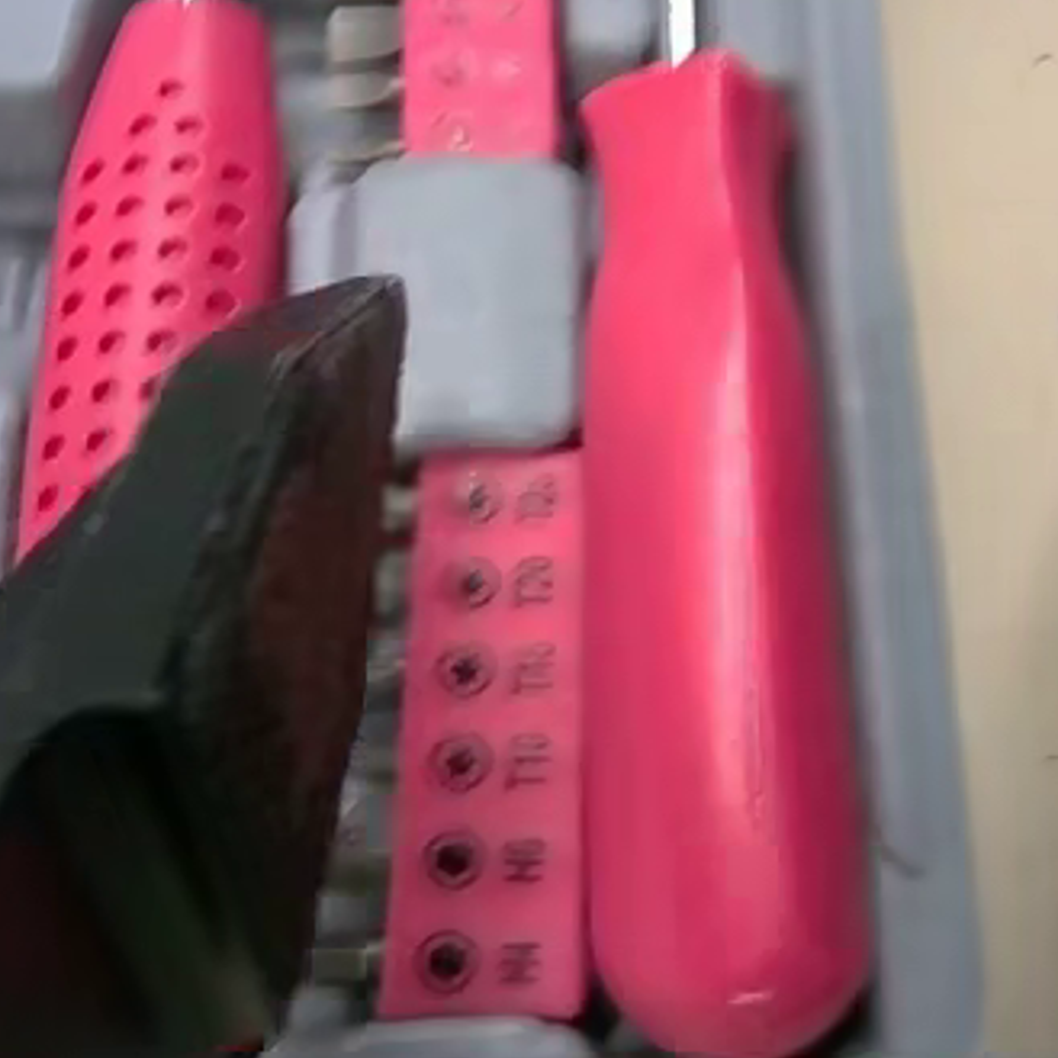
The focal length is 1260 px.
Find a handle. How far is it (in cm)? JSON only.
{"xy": [728, 879], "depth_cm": 9.5}
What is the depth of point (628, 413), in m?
0.11
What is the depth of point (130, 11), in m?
0.13
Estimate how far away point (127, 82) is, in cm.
12.0
